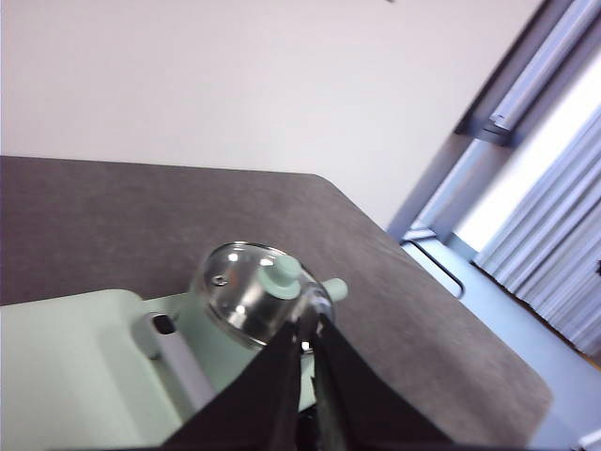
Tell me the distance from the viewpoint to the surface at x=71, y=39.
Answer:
about 60.4 cm
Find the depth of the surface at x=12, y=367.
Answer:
about 32.6 cm
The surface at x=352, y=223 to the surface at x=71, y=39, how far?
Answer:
about 68.4 cm
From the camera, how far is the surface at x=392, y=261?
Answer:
about 98.8 cm
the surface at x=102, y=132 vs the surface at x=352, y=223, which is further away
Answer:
the surface at x=352, y=223
